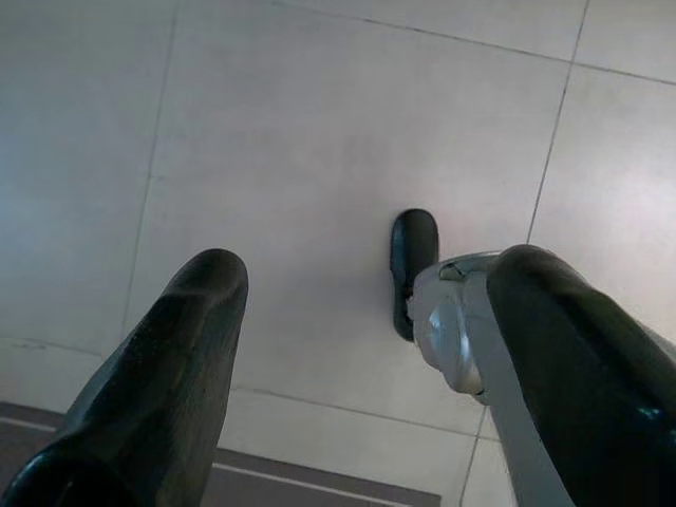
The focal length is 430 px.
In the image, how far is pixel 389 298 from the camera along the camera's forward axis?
0.626 m

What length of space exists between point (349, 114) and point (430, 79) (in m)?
0.122

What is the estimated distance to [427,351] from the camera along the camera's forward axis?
0.333 m

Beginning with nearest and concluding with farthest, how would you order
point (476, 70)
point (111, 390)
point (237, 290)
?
point (111, 390), point (237, 290), point (476, 70)

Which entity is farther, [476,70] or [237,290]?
[476,70]

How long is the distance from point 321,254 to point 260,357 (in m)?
0.181

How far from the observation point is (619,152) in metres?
0.605

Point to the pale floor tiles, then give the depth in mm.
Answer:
(297,127), 605 mm

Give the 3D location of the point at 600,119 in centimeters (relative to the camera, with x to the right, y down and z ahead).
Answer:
(36.3, -18.6, 60.1)

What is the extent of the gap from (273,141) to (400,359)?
0.367 meters

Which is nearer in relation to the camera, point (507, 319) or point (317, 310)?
point (507, 319)

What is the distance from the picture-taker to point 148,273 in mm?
639

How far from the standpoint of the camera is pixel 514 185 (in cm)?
60.8

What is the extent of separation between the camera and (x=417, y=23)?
58.8cm

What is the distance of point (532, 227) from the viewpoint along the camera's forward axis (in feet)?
2.013

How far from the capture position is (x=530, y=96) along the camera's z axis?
59.7cm

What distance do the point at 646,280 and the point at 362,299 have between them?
412 mm

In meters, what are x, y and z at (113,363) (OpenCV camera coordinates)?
(-0.032, 0.016, 0.061)
